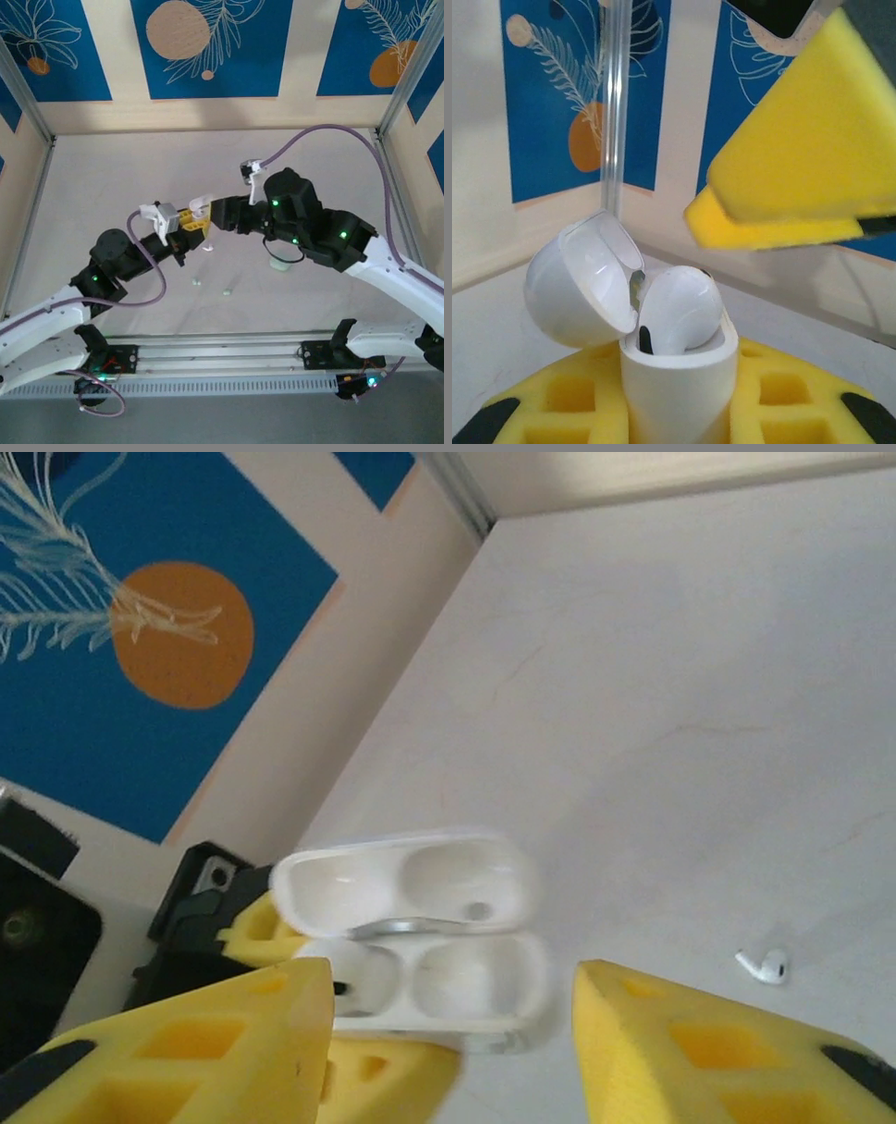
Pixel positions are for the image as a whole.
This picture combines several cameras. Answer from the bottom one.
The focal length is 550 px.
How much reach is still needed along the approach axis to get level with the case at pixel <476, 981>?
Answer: 0.4 in along the approach axis.
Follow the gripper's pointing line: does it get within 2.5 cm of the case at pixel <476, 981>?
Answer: Yes.
